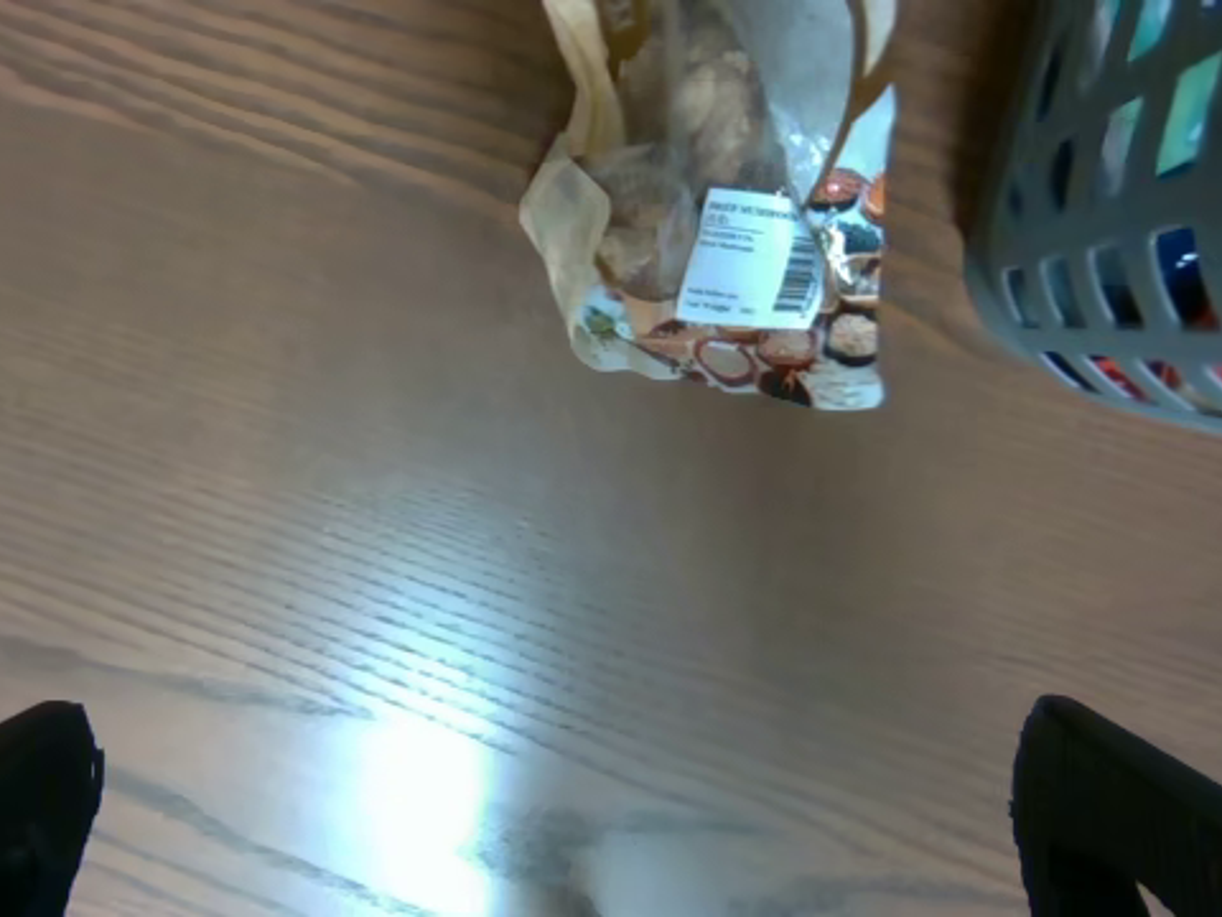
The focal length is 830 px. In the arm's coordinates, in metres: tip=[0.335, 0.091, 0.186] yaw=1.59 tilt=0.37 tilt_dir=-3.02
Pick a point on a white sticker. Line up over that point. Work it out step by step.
White sticker: at (754, 255)
Going straight down, the gripper lands at: (509, 506)
Gap right in the picture ≈ 0.075 m
Gap up in the picture ≈ 0.083 m
Picture right, in the arm's axes = (cos(yaw), sin(yaw)) = (cos(1.59), sin(1.59)) = (-0.019, 1.000)
Picture up, in the arm's axes = (-sin(yaw), cos(yaw)) = (-1.000, -0.019)
Move = gap right × picture right + gap up × picture up = 0.075 × (-0.019, 1.000) + 0.083 × (-1.000, -0.019) = (-0.084, 0.073) m
Goal = tip + move = (0.335, 0.091) + (-0.084, 0.073) = (0.251, 0.164) m
Length of the move = √((-0.084)² + 0.073²) = 0.111 m
Lined up to begin with (within 0.02 m)? 0.111 ≥ 0.02, so no
